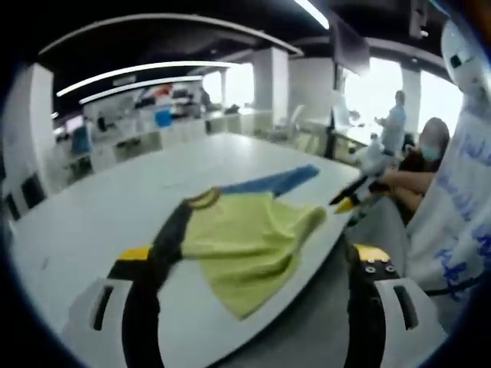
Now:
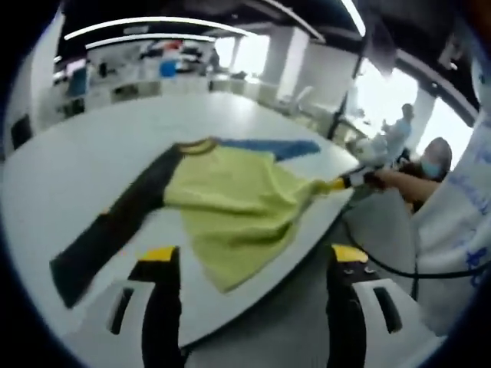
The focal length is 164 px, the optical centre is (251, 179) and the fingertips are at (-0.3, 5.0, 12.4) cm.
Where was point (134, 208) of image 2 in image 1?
[158, 264]
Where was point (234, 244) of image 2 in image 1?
[244, 281]
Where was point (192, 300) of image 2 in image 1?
[214, 328]
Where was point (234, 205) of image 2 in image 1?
[241, 249]
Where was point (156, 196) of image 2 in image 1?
[175, 251]
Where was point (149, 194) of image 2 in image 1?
[169, 250]
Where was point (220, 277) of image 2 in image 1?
[236, 308]
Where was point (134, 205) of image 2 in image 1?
[157, 261]
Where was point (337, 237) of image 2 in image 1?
[339, 258]
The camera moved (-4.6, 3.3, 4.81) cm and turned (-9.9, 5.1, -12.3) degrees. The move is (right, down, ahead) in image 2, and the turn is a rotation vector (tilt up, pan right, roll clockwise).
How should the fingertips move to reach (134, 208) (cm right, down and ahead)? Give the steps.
In image 1: (158, 264)
Lens distortion: too large to triangulate
Estimated depth ~ 23.6 cm
Right of the camera ~ -21.1 cm
Down from the camera ~ 5.3 cm
Offset = (right, down, depth) - fingertips = (-21.1, 5.3, 23.6) - (-0.3, 5.0, 12.4) = (-20.8, 0.3, 11.2) cm
Between the fingers? no
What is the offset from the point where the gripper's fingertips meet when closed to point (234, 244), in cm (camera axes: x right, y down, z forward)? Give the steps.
In image 1: (244, 281)
Lens distortion: too large to triangulate
Estimated depth ~ 24.2 cm
Right of the camera ~ -2.7 cm
Down from the camera ~ 10.2 cm
Offset = (right, down, depth) - fingertips = (-2.7, 10.2, 24.2) - (-0.3, 5.0, 12.4) = (-2.4, 5.2, 11.8) cm
Between the fingers? no
